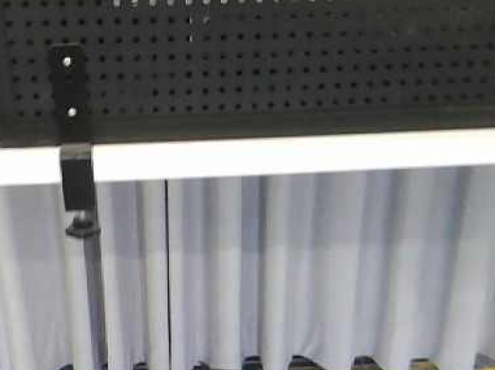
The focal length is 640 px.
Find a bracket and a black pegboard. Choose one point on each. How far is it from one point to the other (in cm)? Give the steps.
Bracket: at (66, 59), depth ≈ 59.5 cm
Black pegboard: at (196, 52), depth ≈ 60.9 cm
Difference across the image ≈ 12.1 cm
Depth difference = 60.9 - 59.5 = 1.4 cm
Straight-line distance = √(difference across the image² + depth difference²) = √(12.1² + 1.4²) = 12.2 cm
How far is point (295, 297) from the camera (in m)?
1.531
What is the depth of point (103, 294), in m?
1.481
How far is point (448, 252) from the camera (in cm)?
149.4
